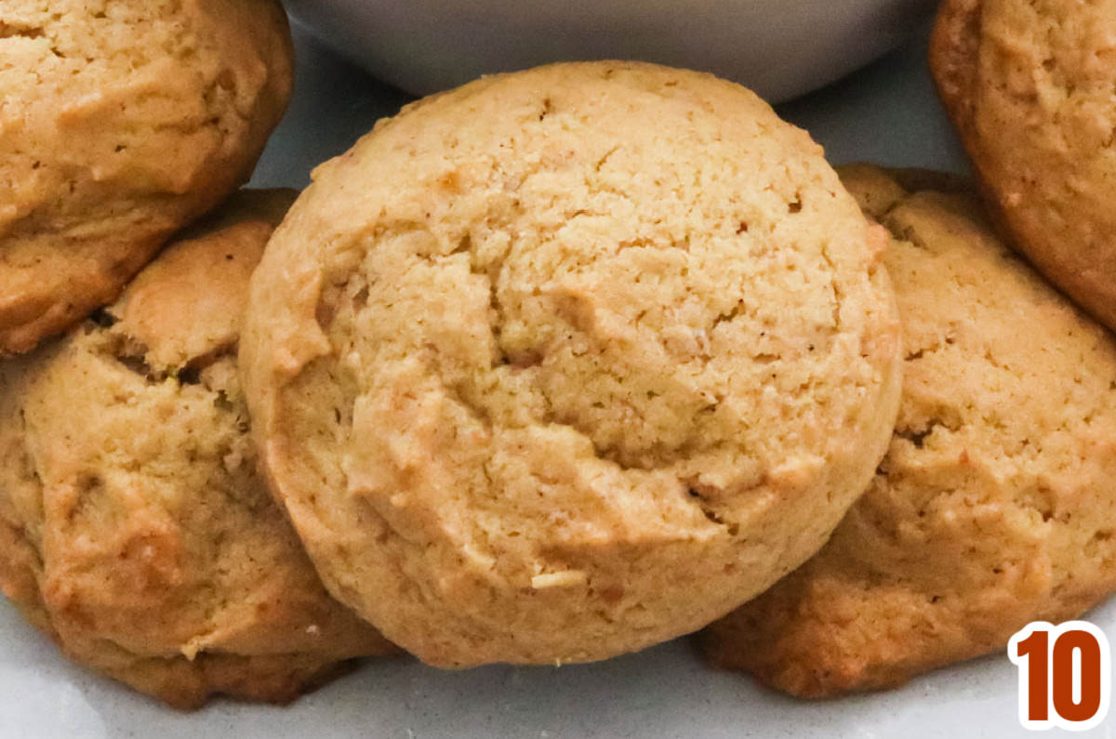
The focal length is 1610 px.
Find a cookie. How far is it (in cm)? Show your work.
Position in the image: (571, 362)
Opposite edges: (268, 473), (883, 241)
Apparent size = sqrt((883 - 268)^2 + (473 - 241)^2) = 657 px
Actual size ≈ 6.4 cm
Distance = focal length * actual size / apparent size = 1610 * 6.4 / 657 = 15.7 cm
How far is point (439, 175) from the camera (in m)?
0.160
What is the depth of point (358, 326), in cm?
15.9
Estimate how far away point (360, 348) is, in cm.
15.8
